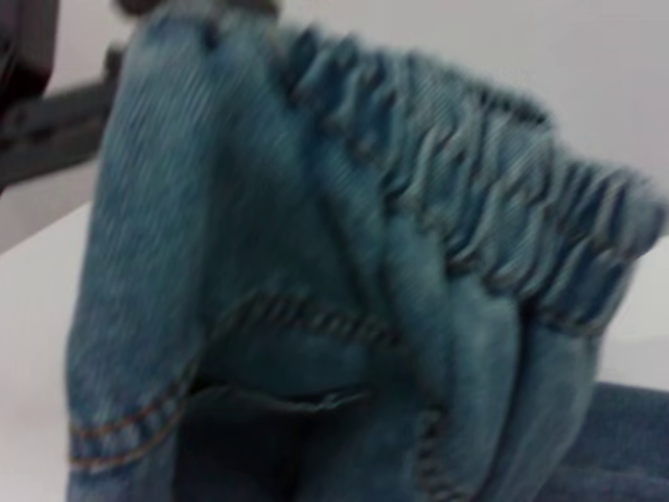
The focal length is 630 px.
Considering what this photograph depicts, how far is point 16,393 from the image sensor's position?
0.455 m

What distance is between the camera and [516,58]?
0.395 meters

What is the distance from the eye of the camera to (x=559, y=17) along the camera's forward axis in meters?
0.367

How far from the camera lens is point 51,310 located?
0.547 metres

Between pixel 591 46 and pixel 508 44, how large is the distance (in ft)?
0.157

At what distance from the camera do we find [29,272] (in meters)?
0.628

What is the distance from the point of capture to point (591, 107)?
392 millimetres

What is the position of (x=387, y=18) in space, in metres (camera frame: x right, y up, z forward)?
(0.032, 0.162, 0.440)

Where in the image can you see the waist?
(491, 209)

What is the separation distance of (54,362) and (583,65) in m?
0.416

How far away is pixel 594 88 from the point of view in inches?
15.11

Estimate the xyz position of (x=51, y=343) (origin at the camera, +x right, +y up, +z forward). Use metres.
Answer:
(-0.227, -0.071, 0.500)

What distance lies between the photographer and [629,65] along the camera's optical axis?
370 mm

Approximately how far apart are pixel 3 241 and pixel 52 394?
21.07 inches
